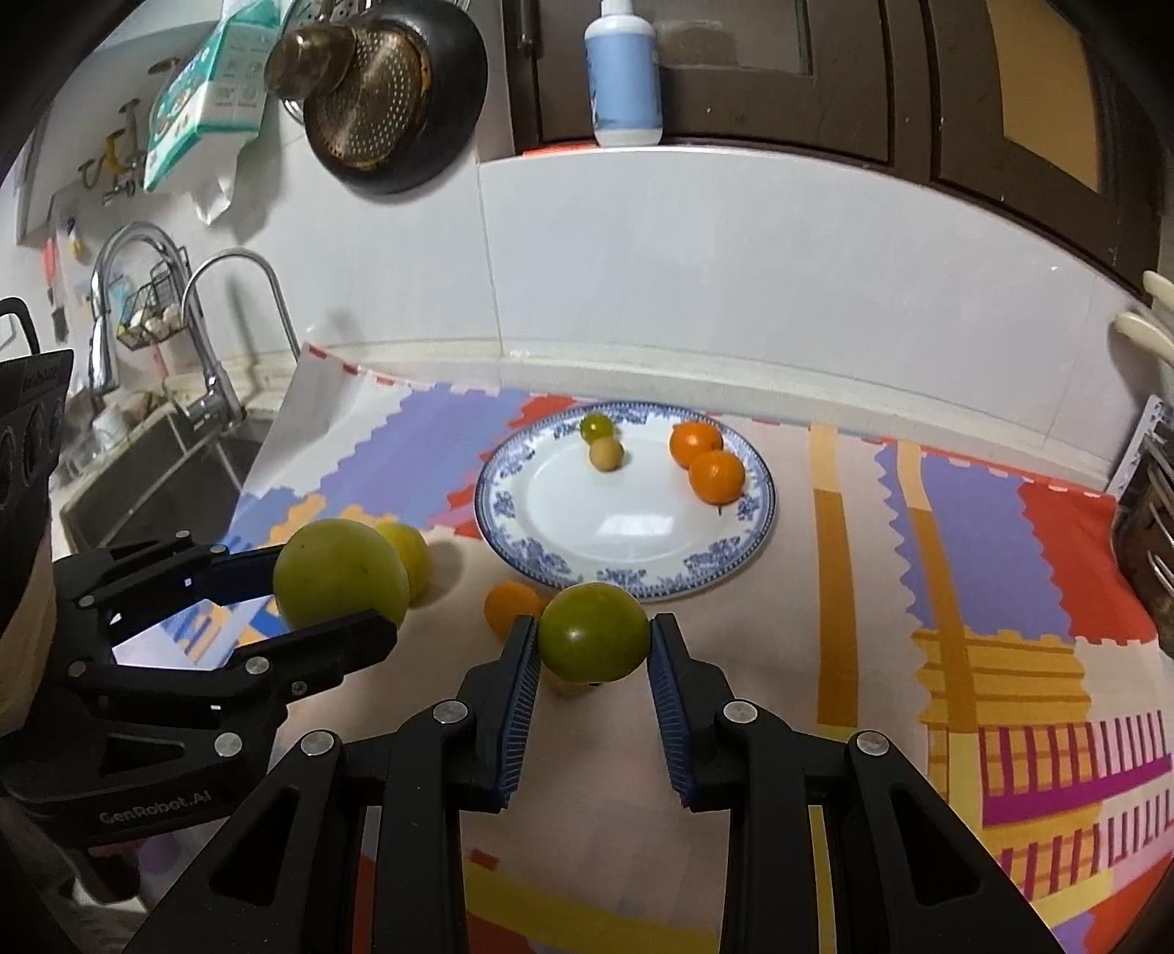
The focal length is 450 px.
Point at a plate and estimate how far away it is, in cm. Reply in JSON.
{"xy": [633, 528], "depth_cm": 30.7}
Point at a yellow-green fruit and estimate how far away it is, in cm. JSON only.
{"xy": [336, 568], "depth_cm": 12.9}
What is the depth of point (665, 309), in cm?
36.7
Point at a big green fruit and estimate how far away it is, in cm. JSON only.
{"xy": [593, 630], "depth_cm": 10.5}
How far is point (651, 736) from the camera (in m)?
0.200
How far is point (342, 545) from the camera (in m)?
0.134
